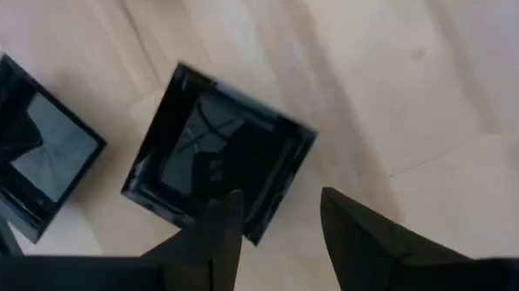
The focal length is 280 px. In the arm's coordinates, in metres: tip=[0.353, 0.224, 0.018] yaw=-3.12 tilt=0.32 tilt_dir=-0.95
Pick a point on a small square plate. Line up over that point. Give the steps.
Small square plate: pixel (223, 146)
Going straight down, the gripper lands at: (280, 194)
Error right in the picture ≈ -0.025 m
Error up in the picture ≈ 0.020 m
Picture right, in the arm's axes = (cos(yaw), sin(yaw)) = (cos(-3.12), sin(-3.12)) = (-1.000, -0.022)
Picture up, in the arm's axes = (-sin(yaw), cos(yaw)) = (0.022, -1.000)
Move = error right · picture right + error up · picture up = -0.025 · (-1.000, -0.022) + 0.020 · (0.022, -1.000) = (0.025, -0.019) m
Target = tip + move = (0.353, 0.224) + (0.025, -0.019) = (0.378, 0.205) m
Length of the move = √(0.025² + (-0.019)²) = 0.031 m
Lined up already (within 0.02 m)? 0.031 ≥ 0.02, so no
